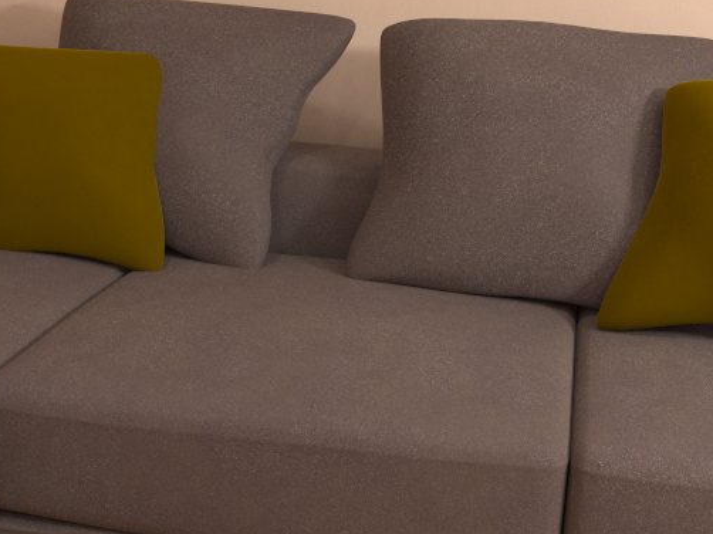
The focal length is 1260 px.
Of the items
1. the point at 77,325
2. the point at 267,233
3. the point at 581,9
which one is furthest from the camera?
the point at 581,9

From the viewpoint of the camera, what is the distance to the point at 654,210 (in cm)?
252

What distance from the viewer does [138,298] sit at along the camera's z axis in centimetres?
257

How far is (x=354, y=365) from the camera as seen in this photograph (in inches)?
87.0

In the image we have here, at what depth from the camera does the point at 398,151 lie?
2776mm

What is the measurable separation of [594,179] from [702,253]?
299mm

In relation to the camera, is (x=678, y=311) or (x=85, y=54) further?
(x=85, y=54)

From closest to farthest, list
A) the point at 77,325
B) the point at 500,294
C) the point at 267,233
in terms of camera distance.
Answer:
the point at 77,325 < the point at 500,294 < the point at 267,233

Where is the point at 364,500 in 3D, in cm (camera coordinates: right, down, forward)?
(1, 38, 205)

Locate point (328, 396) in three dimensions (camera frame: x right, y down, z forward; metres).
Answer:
(-0.05, 0.22, 2.10)

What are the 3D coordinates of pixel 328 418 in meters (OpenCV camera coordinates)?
(-0.04, 0.25, 2.05)

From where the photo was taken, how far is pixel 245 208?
283cm

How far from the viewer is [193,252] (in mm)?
2870

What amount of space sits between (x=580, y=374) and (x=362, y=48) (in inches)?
52.2

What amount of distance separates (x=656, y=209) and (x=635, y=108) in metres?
0.25

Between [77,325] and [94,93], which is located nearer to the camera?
[77,325]

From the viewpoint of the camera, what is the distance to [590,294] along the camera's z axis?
8.56ft

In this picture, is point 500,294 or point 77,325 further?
point 500,294

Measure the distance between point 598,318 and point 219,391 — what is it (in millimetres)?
831

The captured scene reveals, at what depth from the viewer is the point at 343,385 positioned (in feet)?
7.02

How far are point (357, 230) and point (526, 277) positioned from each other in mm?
503

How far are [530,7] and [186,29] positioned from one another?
0.87 m

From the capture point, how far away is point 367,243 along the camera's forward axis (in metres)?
2.76
